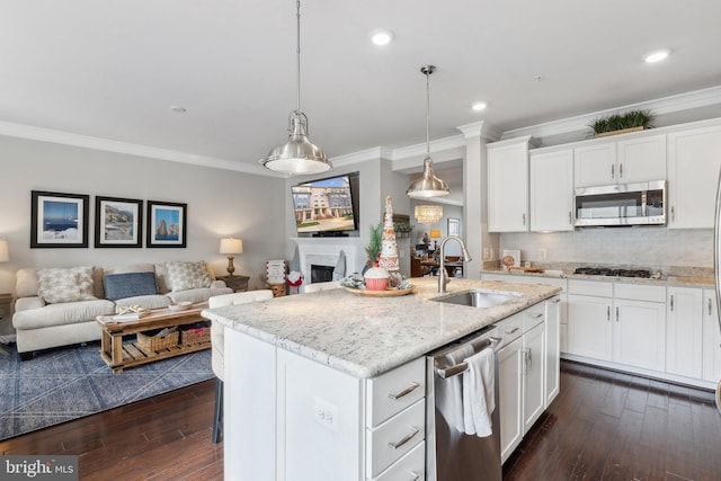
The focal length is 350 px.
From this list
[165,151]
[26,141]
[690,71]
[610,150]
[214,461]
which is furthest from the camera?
[165,151]

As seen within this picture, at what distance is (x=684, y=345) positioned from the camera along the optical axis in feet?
9.98

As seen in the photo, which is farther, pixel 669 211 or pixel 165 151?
pixel 165 151

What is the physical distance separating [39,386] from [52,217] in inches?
98.8

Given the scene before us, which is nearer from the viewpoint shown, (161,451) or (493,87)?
(161,451)

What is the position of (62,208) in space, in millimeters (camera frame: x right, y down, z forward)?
(-3906, -413, 4652)

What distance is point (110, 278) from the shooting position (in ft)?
15.2

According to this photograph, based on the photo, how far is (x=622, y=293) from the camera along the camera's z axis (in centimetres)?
333

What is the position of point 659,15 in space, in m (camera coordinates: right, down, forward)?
(1.83, -1.38, 2.18)

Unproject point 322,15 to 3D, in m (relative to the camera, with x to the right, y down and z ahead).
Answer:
(-0.23, -1.38, 2.18)

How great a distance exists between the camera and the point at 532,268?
13.6ft

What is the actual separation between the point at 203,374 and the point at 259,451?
2.13m

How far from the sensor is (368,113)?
386 centimetres

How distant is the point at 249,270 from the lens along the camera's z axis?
6512 mm

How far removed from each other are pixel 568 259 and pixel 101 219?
612cm

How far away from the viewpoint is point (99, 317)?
3652 mm

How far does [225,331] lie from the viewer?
5.73 ft

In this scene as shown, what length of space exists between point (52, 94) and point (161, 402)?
3018 millimetres

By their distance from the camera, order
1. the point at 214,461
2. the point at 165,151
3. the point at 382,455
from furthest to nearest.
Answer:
1. the point at 165,151
2. the point at 214,461
3. the point at 382,455

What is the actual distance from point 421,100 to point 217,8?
202 cm

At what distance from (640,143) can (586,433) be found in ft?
9.10

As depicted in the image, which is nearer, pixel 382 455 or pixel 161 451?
pixel 382 455

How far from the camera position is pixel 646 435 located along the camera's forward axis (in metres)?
2.32
